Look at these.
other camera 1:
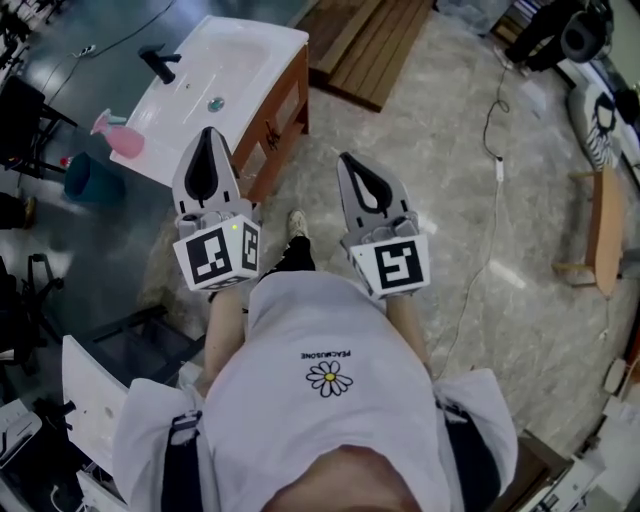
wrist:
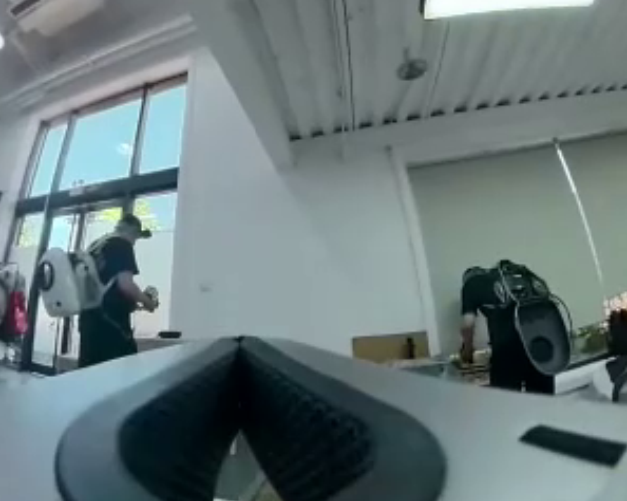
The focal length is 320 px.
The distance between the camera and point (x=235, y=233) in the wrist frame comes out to 3.08 m.
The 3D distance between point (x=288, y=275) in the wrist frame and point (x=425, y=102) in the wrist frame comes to 2.02 m.
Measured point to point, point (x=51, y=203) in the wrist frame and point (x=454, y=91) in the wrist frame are 5.49 m apart.
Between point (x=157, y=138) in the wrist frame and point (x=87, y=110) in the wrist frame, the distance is 1.85 m.
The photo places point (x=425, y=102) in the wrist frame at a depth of 2.72 m.
